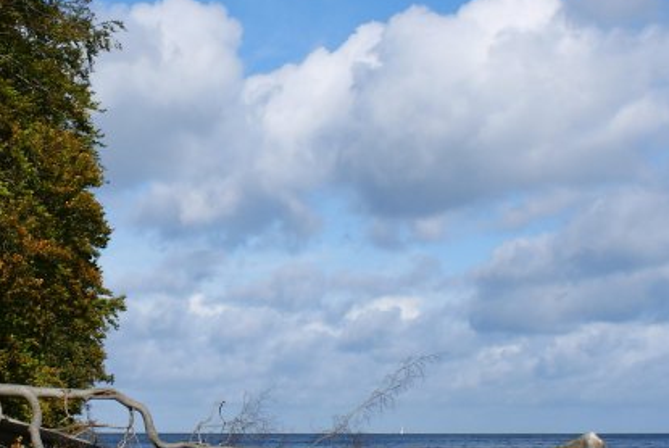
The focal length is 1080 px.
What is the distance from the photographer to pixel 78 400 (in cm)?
1969

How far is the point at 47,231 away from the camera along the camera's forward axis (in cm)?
1986

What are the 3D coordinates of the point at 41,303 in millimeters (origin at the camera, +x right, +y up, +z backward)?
(-5483, -1500, -19593)

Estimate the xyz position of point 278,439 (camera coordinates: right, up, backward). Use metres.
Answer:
(-1.11, -4.04, -20.43)

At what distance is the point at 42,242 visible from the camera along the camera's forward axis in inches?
765

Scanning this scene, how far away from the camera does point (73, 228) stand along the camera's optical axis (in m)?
20.7

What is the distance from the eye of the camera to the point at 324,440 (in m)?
21.9

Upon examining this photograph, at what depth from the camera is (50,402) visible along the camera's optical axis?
19155mm

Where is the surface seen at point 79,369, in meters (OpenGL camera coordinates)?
(-4.96, -2.85, -20.54)

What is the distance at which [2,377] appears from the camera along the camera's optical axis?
766 inches

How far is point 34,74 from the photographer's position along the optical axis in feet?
77.2

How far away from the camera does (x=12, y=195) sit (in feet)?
66.8
